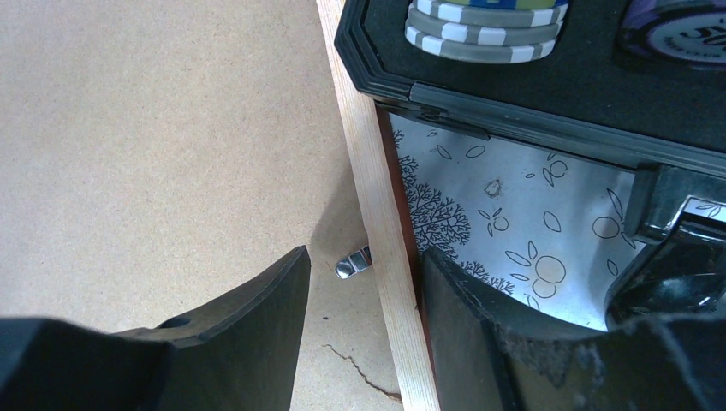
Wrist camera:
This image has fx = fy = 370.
How far from the camera would you say the small metal clip is?
[A] 15 cm
[B] 2 cm
[C] 4 cm
[D] 7 cm
A
